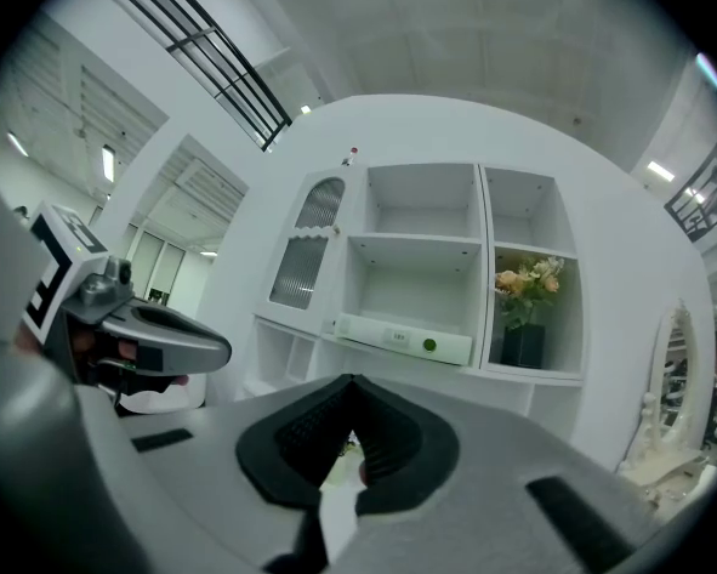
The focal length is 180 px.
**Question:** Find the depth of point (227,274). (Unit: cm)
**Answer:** 119.1 centimeters

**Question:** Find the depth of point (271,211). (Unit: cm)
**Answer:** 122.2 centimeters

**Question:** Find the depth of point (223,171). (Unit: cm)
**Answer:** 142.4 centimeters

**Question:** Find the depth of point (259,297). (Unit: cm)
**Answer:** 60.5 centimeters

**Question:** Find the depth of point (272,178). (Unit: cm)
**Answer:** 141.7 centimeters

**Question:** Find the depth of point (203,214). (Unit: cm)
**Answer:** 243.4 centimeters

